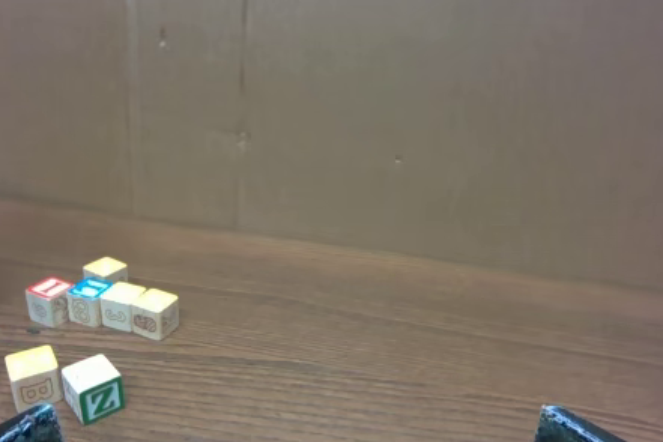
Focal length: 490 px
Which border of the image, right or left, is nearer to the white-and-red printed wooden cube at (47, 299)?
left

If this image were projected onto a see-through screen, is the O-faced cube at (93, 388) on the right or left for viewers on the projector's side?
left

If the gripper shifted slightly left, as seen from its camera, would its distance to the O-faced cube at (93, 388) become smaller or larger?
smaller

